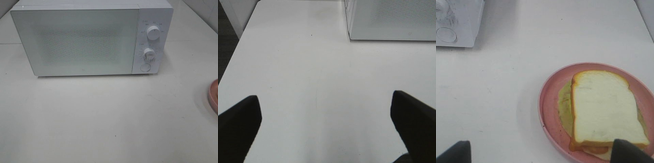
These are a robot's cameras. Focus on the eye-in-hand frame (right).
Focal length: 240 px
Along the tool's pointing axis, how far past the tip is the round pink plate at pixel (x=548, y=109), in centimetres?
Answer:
The round pink plate at pixel (x=548, y=109): 27.9 cm.
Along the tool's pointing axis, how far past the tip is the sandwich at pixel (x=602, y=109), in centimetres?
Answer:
The sandwich at pixel (x=602, y=109): 24.1 cm.
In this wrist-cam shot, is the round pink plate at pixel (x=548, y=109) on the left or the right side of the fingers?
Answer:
I'd say right.
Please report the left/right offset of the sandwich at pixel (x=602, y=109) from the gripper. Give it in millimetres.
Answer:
100 mm right, approximately.
